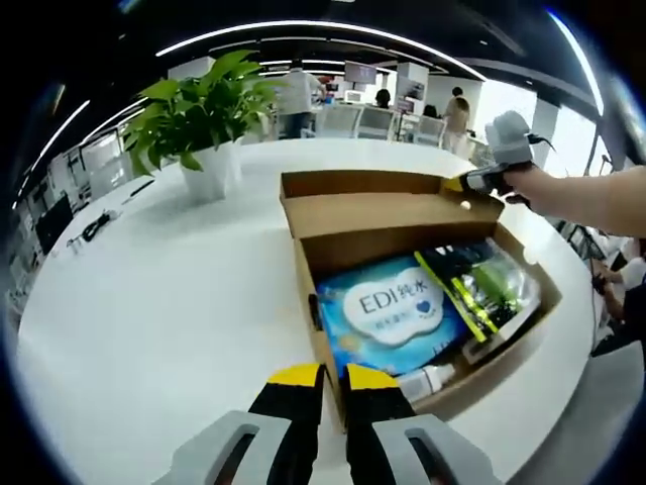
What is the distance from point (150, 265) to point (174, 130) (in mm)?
254

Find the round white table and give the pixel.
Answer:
(151,293)

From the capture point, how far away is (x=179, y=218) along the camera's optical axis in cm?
36.3

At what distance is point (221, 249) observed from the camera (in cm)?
30.2

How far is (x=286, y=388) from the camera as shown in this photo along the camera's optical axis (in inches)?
3.18

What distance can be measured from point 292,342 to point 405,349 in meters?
0.113

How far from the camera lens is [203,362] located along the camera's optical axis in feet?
0.585

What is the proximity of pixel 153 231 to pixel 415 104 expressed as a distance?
381.5 centimetres

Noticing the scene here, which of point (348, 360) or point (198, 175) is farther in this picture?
point (198, 175)

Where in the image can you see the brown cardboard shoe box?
(321, 360)

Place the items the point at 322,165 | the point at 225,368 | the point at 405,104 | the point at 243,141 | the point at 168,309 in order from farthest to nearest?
the point at 405,104 > the point at 243,141 > the point at 322,165 > the point at 168,309 > the point at 225,368

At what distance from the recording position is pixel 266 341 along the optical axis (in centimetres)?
20.7

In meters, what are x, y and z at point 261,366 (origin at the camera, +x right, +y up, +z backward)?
(-0.071, -0.100, -0.186)

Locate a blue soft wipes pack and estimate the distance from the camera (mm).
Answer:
(389, 313), 197 mm

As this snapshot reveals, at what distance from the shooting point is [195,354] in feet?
0.599

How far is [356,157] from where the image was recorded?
2.182ft

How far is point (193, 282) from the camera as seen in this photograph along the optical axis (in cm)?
25.2

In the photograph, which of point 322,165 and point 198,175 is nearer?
point 198,175

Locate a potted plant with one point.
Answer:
[206, 121]

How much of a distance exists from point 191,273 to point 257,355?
16.8 centimetres

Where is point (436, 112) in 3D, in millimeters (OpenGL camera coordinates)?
(1469, 2178, -2217)

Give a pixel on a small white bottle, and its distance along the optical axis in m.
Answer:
(429,379), 0.154 m
